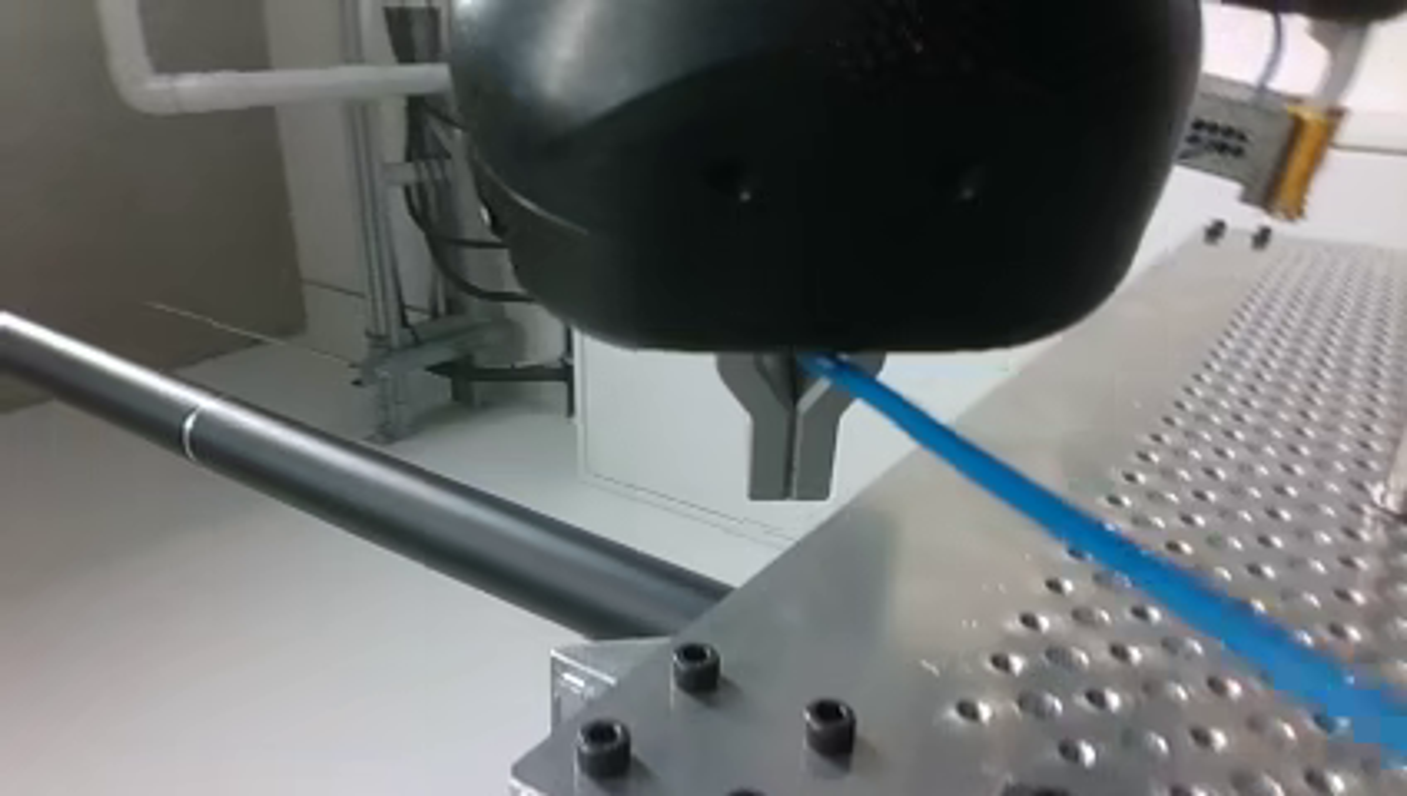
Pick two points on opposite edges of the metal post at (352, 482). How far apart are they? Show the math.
Real span ≈ 2.7 cm
Edges: (338, 522), (366, 447)
Apparent span = √((366 − 338)² + (522 − 447)²) = 80 px
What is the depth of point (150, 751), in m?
1.15
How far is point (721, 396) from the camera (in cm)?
160.3
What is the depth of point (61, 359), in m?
0.44
